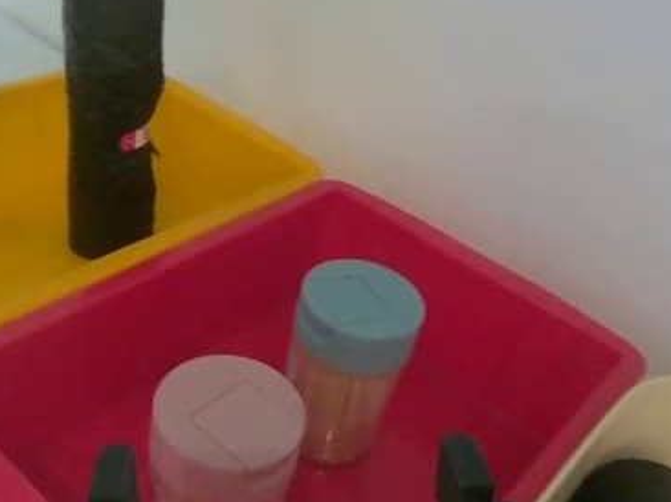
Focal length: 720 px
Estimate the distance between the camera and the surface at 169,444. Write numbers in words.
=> Twenty-one centimetres
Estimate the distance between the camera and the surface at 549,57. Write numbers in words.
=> Thirty-seven centimetres
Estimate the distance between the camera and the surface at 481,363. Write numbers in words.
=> Thirty-six centimetres
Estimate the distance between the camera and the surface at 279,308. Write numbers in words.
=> Thirty-nine centimetres
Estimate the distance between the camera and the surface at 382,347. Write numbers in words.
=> Twenty-seven centimetres
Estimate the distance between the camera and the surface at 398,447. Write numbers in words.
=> Thirty-three centimetres
